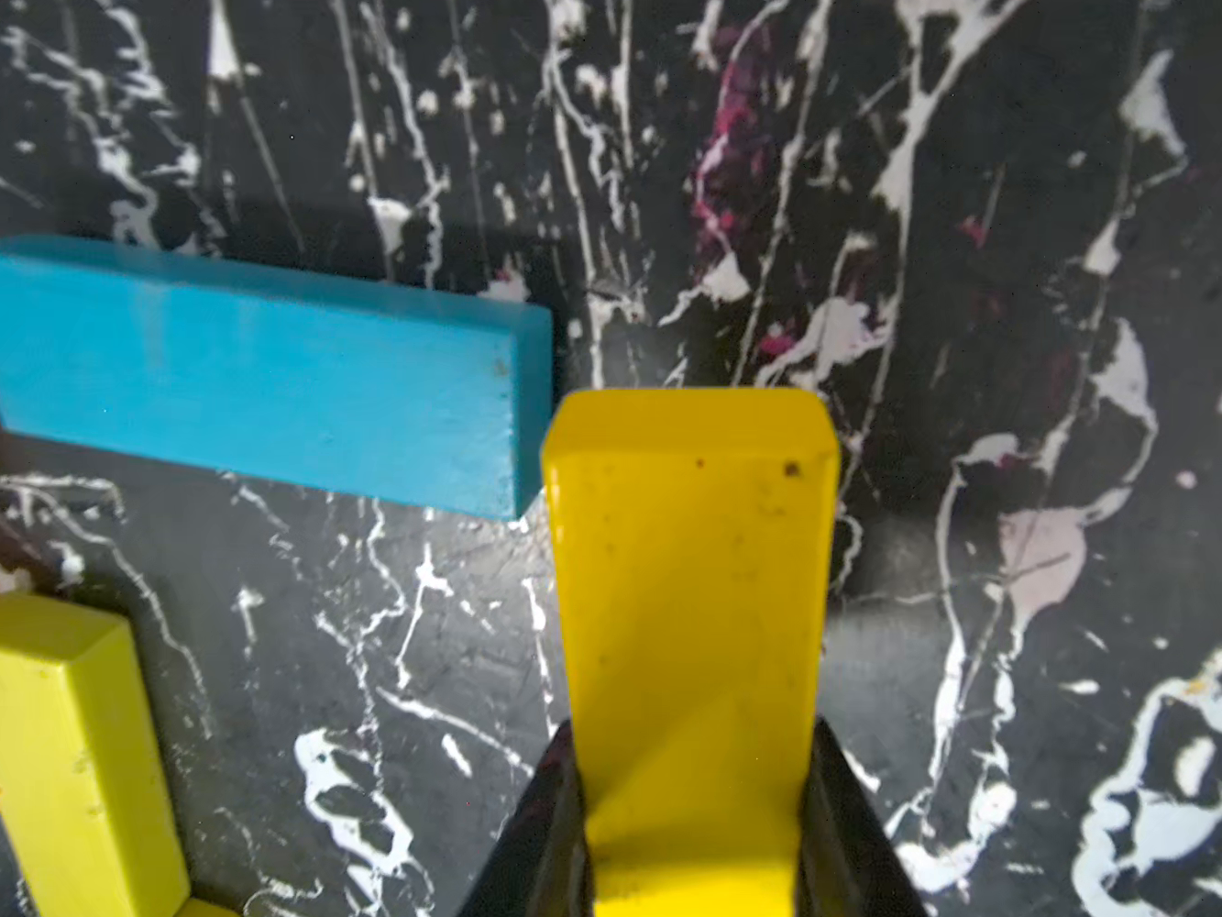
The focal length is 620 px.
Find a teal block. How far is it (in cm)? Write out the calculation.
Pixel: (258, 374)
Endpoints: (229, 471), (259, 265)
Apparent size = √((259 - 229)² + (471 - 265)²) = 208 px
Physical size ≈ 3.1 cm
Distance from the camera = focal length × physical size / apparent size = 620 × 3.1 / 208 = 9.2 cm
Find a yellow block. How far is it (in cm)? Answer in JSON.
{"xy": [692, 563], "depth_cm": 6.5}
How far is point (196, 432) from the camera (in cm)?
9.7
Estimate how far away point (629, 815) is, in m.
0.077
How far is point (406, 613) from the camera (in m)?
0.122
